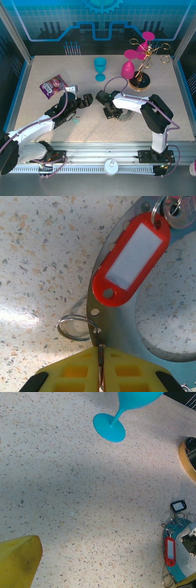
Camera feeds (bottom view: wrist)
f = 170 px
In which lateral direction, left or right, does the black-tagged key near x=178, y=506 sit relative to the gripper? Right.
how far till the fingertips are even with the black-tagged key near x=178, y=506 22.8 centimeters.
